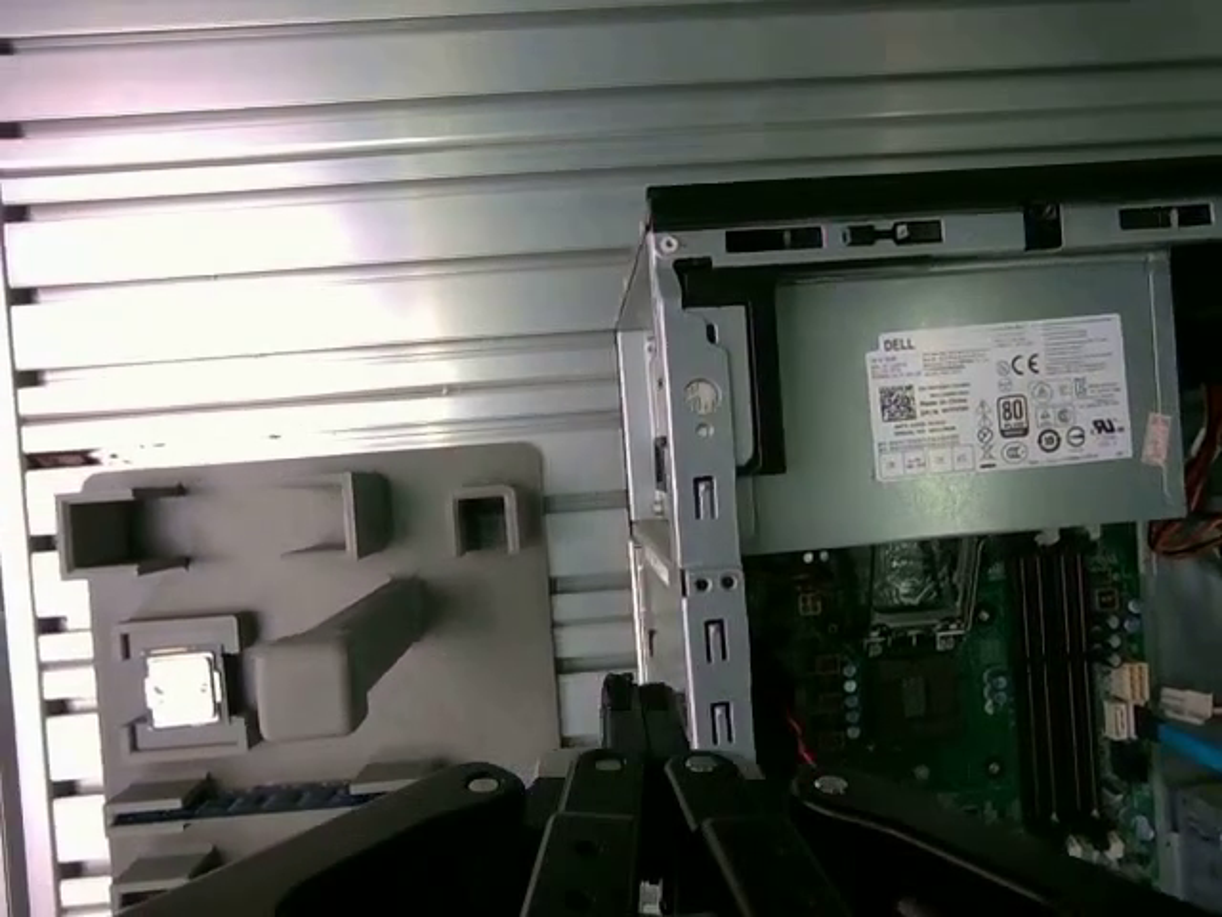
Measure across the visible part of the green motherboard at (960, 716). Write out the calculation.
Real size: about 15.7 cm
Edge pixels: (790, 728), (1104, 706)
Size in the image = sqrt((1104 - 790)^2 + (728 - 706)^2) = 315 px
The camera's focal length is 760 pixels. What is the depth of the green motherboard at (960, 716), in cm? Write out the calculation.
Depth = focal length * real size / size in the image = 760 * 15.7 / 315 = 37.9 cm
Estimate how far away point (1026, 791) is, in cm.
36.4
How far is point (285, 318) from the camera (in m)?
0.37
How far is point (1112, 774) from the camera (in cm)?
36.5
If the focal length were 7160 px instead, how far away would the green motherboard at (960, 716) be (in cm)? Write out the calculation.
Depth = focal length * real size / size in the image = 7160 * 15.7 / 315 = 356.9 cm
